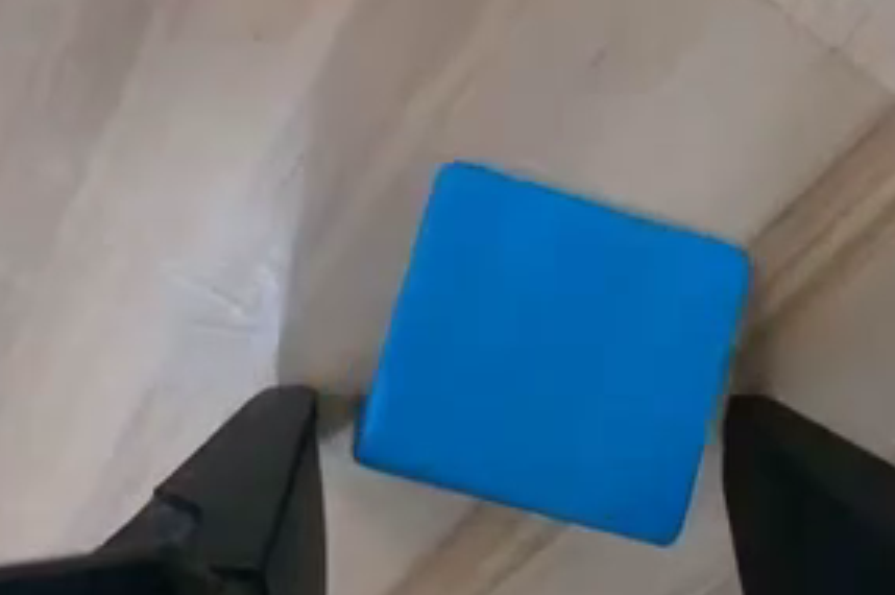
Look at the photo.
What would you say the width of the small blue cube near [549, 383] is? Approximately 3.1 centimetres.
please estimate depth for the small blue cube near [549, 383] Approximately 9.3 centimetres.
